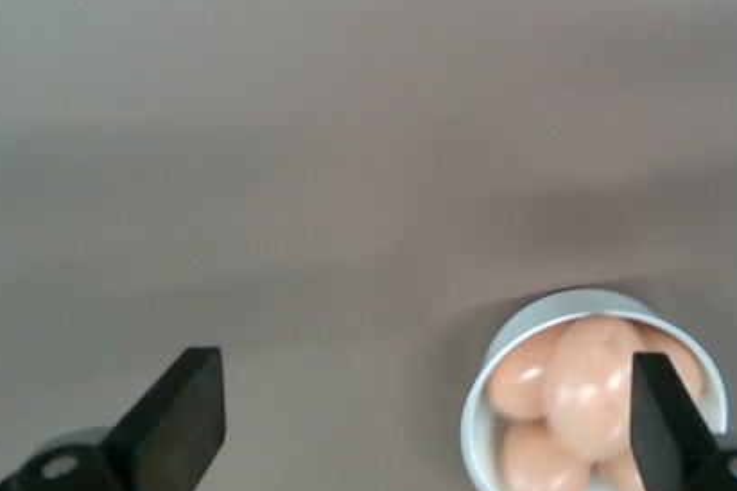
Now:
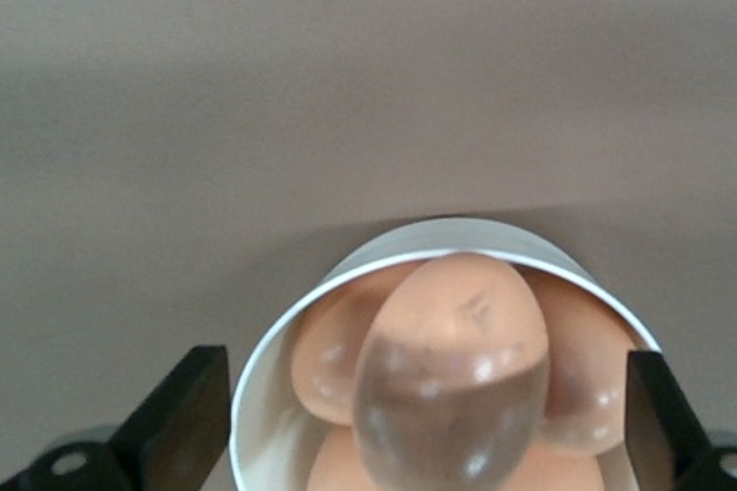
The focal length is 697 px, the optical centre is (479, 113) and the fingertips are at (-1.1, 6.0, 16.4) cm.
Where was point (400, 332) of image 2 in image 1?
[571, 361]
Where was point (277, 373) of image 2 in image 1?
[484, 391]
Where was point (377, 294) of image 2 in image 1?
[549, 342]
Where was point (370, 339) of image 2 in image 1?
[553, 368]
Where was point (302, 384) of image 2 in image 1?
[502, 396]
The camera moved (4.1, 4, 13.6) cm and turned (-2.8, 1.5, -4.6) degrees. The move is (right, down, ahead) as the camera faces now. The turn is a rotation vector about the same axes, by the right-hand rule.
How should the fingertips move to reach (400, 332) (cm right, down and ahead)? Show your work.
Match in image 1: (571, 361)
Lens distortion: small
With the camera's turn undone = (571, 361) rotated by (2.8, -1.5, 4.6) degrees = (533, 328)
Shift in x = 533 − 400 = 133 px
Pixels from centre = 533 − 479 = 54 px
Depth = (focal length × move right − pixels from centre × move ahead) ÷ shift = (697 × 4.1 − 54 × 13.6) ÷ 133 = (2857.7 − 734.4) ÷ 133 = 2123.3 ÷ 133 = 16.0 cm
Right of the camera = (x − centre x) × depth ÷ focal length = (400 − 479) × 16.0 ÷ 697 = -1.8 cm
Down from the camera = (y − centre y) × depth ÷ focal length = (332 − 113) × 16.0 ÷ 697 = 5.0 cm
Offset = (right, down, depth) − fingertips = (-1.8, 5.0, 16.0) − (-1.1, 6.0, 16.4) = (-0.7, -1.0, -0.4) cm
Between the fingers? yes
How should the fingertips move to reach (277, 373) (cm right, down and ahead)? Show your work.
Match in image 1: (484, 391)
Lens distortion: small
With the camera's turn undone = (484, 391) rotated by (2.8, -1.5, 4.6) degrees = (445, 351)
Shift in x = 445 − 277 = 168 px
Pixels from centre = 445 − 479 = -34 px
Depth = (focal length × move right − pixels from centre × move ahead) ÷ shift = (697 × 4.1 − (-34) × 13.6) ÷ 168 = (2857.7 − (-462.4)) ÷ 168 = 3320.1 ÷ 168 = 19.8 cm
Right of the camera = (x − centre x) × depth ÷ focal length = (277 − 479) × 19.8 ÷ 697 = -5.7 cm
Down from the camera = (y − centre y) × depth ÷ focal length = (373 − 113) × 19.8 ÷ 697 = 7.4 cm
Offset = (right, down, depth) − fingertips = (-5.7, 7.4, 19.8) − (-1.1, 6.0, 16.4) = (-4.6, 1.4, 3.4) cm
Between the fingers? no
